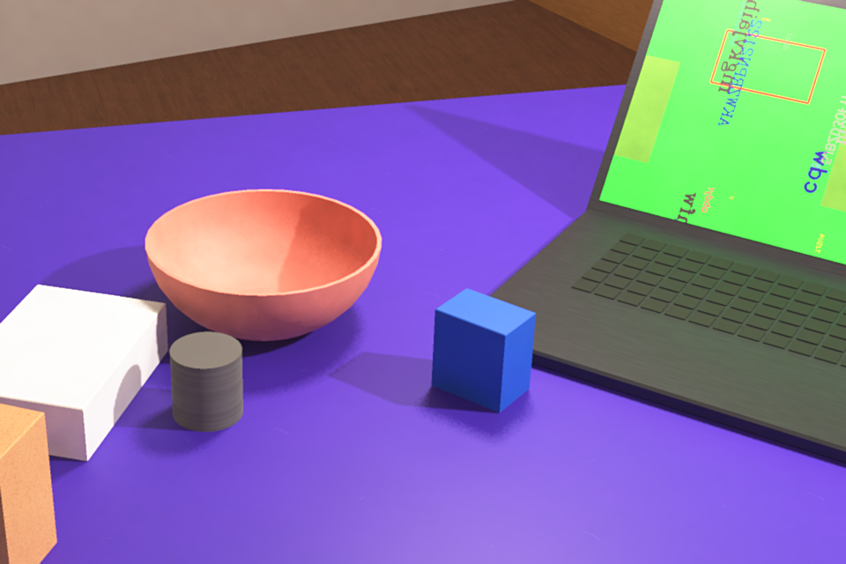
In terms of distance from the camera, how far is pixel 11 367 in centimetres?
95.7

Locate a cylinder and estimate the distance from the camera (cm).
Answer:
(206, 381), 95.4 cm

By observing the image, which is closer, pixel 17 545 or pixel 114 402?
pixel 17 545

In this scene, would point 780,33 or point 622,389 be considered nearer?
point 622,389

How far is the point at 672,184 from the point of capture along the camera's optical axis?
1242mm

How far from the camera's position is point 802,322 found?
1.105m

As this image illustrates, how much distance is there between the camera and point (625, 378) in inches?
40.47

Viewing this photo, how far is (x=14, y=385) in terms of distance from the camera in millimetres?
939

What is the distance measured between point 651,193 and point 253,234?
1.109 ft

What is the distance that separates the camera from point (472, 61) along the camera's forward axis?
4.008m

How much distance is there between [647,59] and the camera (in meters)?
1.270

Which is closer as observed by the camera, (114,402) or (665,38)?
(114,402)

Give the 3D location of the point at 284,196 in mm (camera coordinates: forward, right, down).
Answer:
(1154, -108, -67)

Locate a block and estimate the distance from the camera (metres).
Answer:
[483,349], 0.991 metres

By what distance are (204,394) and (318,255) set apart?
8.68 inches

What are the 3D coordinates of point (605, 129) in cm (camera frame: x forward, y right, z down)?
(145.6, 17.9, -14.9)

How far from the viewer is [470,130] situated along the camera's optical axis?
1.441 metres

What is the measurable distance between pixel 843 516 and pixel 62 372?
0.500 metres

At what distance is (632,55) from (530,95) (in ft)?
8.667
